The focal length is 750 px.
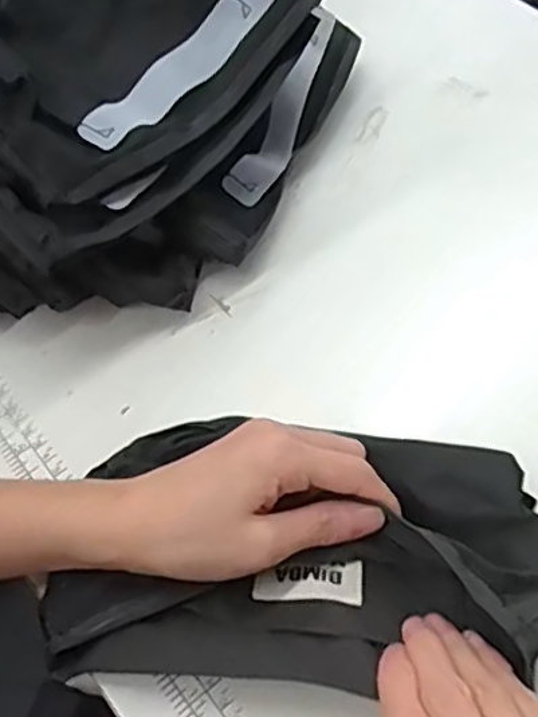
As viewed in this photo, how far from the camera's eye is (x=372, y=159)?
0.499m

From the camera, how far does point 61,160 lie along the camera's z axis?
0.369m

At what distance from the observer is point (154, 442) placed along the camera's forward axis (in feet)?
1.237

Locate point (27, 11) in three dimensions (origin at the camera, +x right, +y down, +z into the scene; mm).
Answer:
(-138, -198, 417)

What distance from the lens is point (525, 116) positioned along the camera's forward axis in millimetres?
521

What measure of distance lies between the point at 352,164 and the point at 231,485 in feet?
0.880

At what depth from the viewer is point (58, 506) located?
0.320m

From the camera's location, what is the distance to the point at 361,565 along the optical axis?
34.2cm

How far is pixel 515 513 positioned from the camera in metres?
0.337

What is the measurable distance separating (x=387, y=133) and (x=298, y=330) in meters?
0.172

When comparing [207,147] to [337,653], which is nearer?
[337,653]

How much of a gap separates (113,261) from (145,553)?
163 mm

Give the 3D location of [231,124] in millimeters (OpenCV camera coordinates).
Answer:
(-22, -136, 428)

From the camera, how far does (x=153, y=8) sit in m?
0.432

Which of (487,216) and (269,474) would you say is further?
(487,216)

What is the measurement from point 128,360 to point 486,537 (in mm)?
208

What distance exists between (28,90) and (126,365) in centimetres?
15.5

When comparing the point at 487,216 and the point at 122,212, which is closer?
the point at 122,212

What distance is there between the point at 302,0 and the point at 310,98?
0.066 meters

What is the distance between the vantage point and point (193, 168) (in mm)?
413

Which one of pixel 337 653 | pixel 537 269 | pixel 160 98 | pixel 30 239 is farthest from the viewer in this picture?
pixel 537 269

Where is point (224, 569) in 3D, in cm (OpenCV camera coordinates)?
(-1.9, 8.8, 31.3)

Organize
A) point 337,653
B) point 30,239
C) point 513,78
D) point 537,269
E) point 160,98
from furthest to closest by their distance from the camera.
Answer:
1. point 513,78
2. point 537,269
3. point 160,98
4. point 30,239
5. point 337,653
